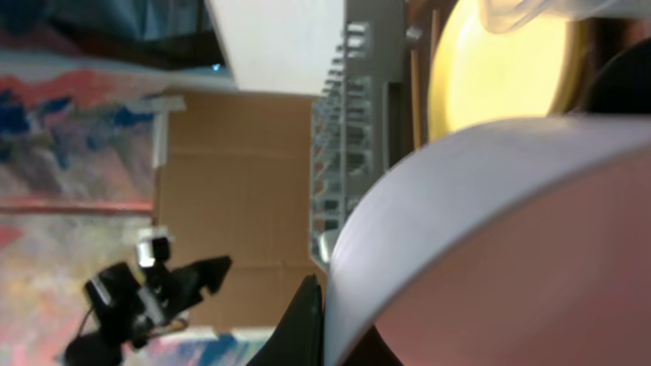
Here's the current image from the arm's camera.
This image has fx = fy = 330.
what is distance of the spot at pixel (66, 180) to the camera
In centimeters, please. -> about 106.2 centimeters
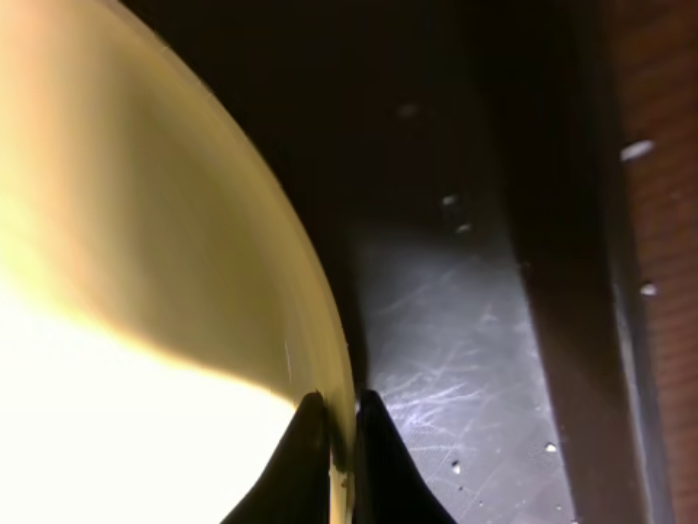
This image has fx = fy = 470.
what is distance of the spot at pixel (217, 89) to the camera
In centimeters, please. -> about 7.9 centimeters
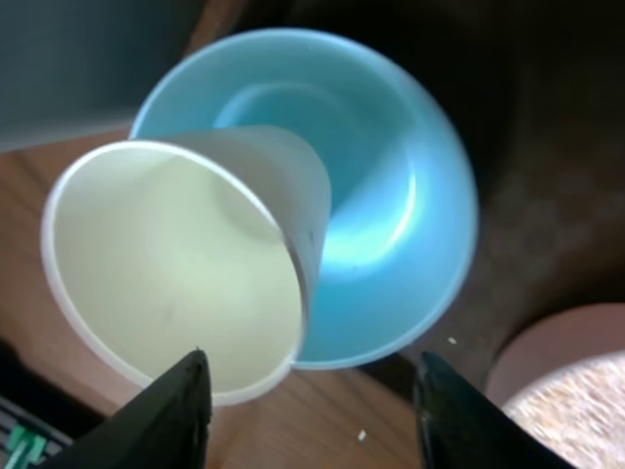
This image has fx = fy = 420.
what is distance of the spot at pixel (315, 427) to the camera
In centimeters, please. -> about 24.8 centimeters
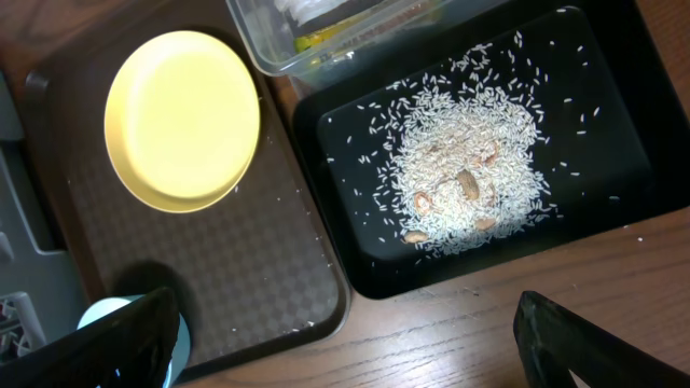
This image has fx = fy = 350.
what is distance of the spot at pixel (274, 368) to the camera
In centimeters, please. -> about 36.5 centimeters
